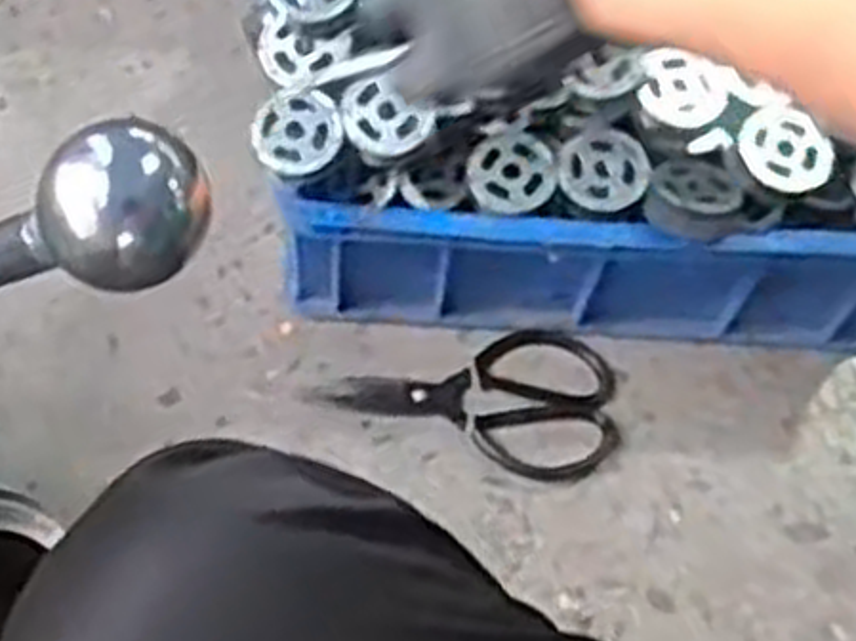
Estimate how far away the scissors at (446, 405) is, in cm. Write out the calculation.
Opposite edges: (320, 385), (581, 480)
Physical size across the view: about 18.2 cm
Size in the image = sqrt((581 - 320)^2 + (480 - 385)^2) = 278 px
Focal length: about 1400 px
Depth = focal length * physical size / size in the image = 1400 * 18.2 / 278 = 91.7 cm
